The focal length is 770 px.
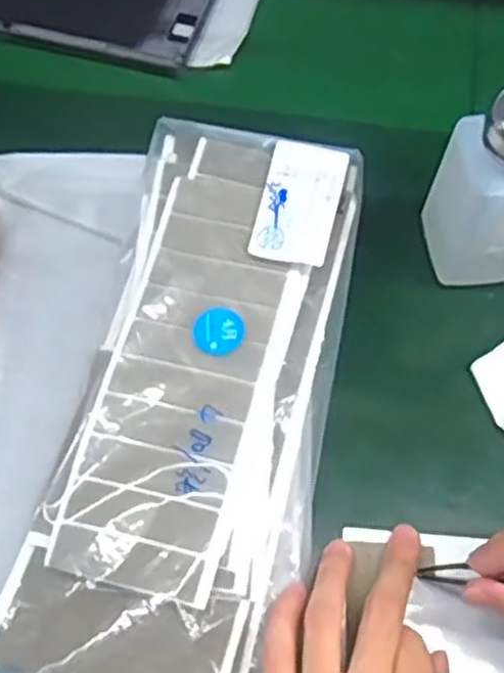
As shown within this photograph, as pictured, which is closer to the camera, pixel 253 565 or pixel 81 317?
pixel 253 565

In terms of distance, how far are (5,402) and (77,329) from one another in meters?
0.054

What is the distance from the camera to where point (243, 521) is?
351 millimetres

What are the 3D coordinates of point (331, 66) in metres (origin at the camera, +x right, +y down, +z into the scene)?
(0.053, -0.180, 0.539)

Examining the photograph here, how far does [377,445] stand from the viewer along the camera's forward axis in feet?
1.291

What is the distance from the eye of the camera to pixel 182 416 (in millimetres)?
364

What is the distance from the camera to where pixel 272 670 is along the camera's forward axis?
313 millimetres

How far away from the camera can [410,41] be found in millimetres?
545

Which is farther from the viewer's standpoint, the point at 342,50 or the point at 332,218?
the point at 342,50

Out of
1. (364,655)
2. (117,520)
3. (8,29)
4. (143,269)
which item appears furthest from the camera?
(8,29)

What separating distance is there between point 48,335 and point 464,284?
0.755ft

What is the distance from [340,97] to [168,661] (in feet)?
1.219

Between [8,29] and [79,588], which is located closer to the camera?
[79,588]

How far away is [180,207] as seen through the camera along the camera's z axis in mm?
424

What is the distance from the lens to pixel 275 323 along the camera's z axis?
1.285 feet

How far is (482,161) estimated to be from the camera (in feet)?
1.232

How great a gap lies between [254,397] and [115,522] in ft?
0.291

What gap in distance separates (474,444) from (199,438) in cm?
14.4

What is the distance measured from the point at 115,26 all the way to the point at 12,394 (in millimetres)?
284

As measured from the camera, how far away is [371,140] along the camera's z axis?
0.473 meters

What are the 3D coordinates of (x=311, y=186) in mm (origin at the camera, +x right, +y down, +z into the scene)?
(31, -79, 420)

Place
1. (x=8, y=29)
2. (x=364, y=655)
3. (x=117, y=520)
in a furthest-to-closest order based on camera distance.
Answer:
(x=8, y=29) > (x=117, y=520) > (x=364, y=655)

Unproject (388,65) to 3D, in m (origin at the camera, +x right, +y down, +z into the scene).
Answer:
(0.091, -0.181, 0.540)
